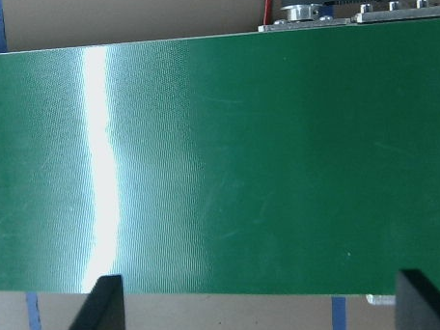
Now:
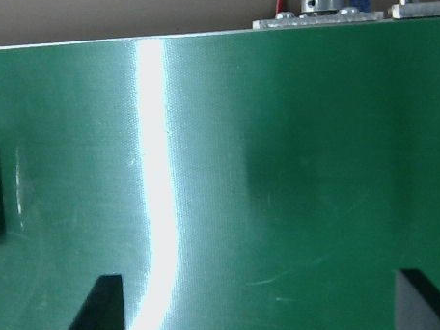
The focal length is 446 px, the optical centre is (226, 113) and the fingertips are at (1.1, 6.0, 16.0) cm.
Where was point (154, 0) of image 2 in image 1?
[164, 12]
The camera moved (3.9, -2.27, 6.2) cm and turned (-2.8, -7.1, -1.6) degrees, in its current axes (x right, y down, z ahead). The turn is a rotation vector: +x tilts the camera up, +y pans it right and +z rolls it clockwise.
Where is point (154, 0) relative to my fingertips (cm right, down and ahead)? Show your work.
Match in image 1: (164, 12)
Lens distortion: small
Without the rotation = (164, 12) rotated by (2.8, 7.1, 1.6) degrees = (222, -11)
Parallax in x = 222 - 154 = 68 px
Pixels from centre = 222 - 226 = -4 px
Depth = (focal length * move right - pixels from centre * move ahead) / parallax = (446 * 3.9 - (-4) * 6.2) / 68 = (1739.4 - (-24.8)) / 68 = 1764.2 / 68 = 25.9 cm
Right of the camera = (x - centre x) * depth / focal length = (154 - 226) * 25.9 / 446 = -4.2 cm
Down from the camera = (y - centre y) * depth / focal length = (0 - 113) * 25.9 / 446 = -6.6 cm
From the fingertips = (right, down, depth) - fingertips = (-4.2, -6.6, 25.9) - (1.1, 6.0, 16.0) = (-5.3, -12.6, 9.9) cm
If I closed now, would that point be between the fingertips? no
